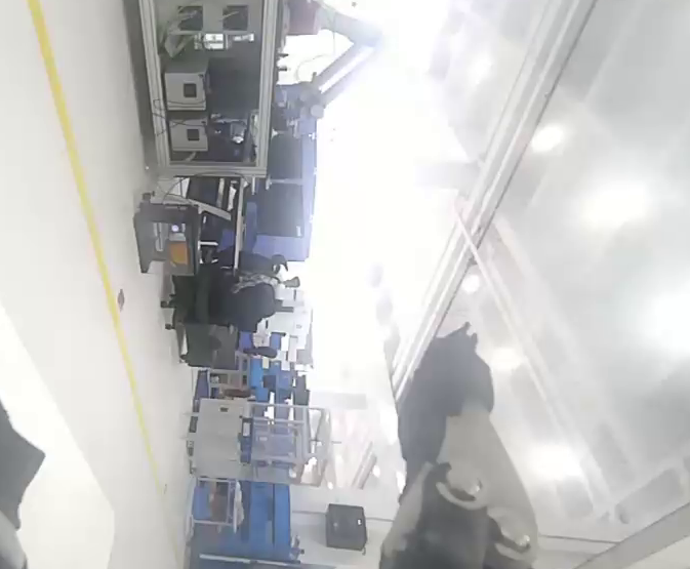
depth of the surface at column 674, row 36
6.00 metres
What depth does the camera see the surface at column 208, row 183 at?
3.36 metres
Depth check: which is nearer the camera, the surface at column 244, row 552 or the surface at column 78, row 332?
The surface at column 78, row 332
I want to know how far the surface at column 73, row 244 is from the camera.
1.93 metres
How far off is the surface at column 648, row 277 from whoever took this picture?
5.95 metres
Tell me the distance between the camera and the surface at column 262, row 532.
5.91 metres
Measure the surface at column 648, row 277 to the surface at column 208, row 183, straight line.
4.82 metres
I'd like to know the distance between the surface at column 78, row 332 and the surface at column 674, row 36.
6.48 metres
